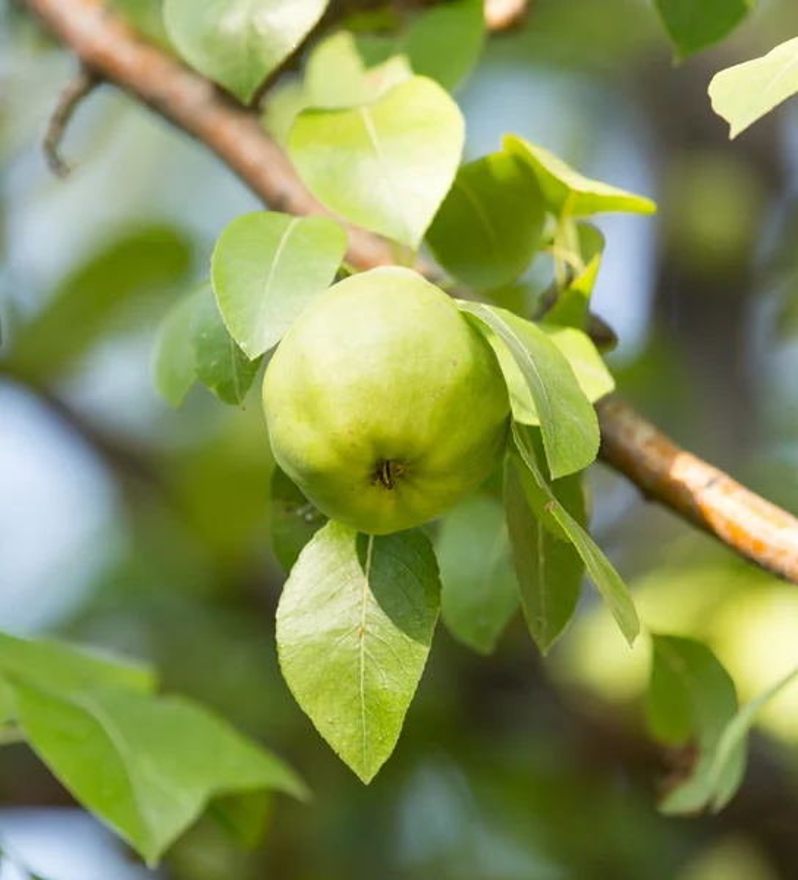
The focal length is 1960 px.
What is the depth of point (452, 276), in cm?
59.3
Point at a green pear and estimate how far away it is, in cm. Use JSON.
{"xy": [386, 402], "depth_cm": 48.3}
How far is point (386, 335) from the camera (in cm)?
48.4
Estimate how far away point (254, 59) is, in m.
0.56
